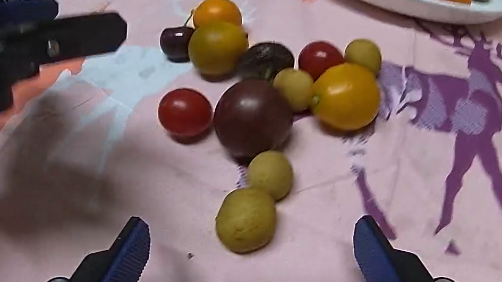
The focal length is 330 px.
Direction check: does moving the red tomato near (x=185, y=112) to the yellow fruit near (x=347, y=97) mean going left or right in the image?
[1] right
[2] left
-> [1] right
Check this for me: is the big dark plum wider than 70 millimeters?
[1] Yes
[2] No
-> [2] No
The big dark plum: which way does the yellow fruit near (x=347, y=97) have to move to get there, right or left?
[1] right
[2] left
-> [2] left
